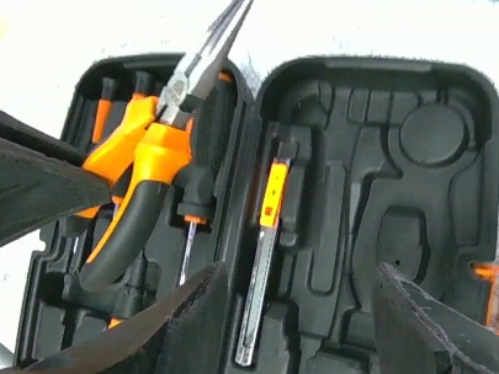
How far forward of the tool tip is the black tool case at (392, 140), along the tool axis?
=> 13.5 cm ahead.
How far the fingers are from the pliers?
=> That's about 9.6 cm.
Say whether the arm needs to shift left or right to align with the black tool case at (392, 140).
=> Right!
